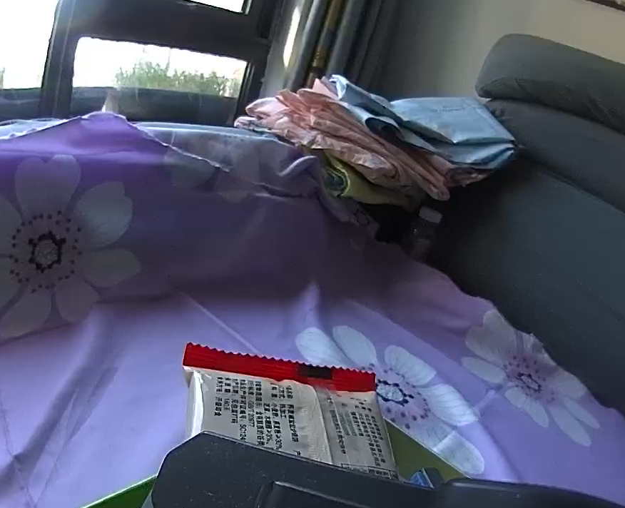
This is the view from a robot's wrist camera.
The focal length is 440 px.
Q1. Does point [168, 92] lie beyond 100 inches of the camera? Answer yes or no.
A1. No

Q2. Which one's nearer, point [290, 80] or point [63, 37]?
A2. Point [63, 37]

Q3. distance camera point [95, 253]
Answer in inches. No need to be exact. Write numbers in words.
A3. Twenty inches

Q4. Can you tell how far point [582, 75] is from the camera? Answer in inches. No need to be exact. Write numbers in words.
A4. Thirty-three inches

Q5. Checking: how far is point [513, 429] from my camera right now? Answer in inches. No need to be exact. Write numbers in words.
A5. Seventeen inches

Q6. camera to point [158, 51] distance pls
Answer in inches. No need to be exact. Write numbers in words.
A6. Forty-six inches

